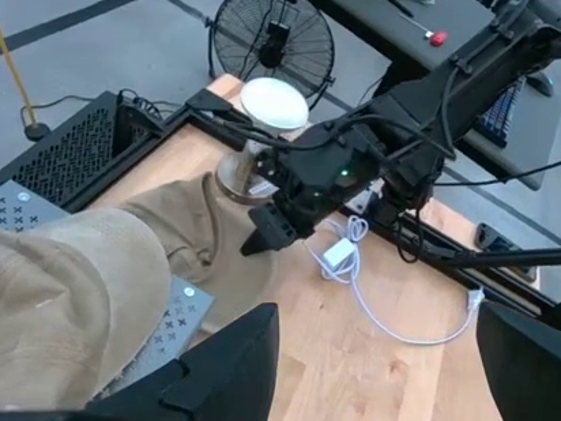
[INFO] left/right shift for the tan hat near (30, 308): 19.4 cm left
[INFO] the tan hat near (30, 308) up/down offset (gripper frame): 7.3 cm down
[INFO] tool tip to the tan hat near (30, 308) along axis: 13.5 cm
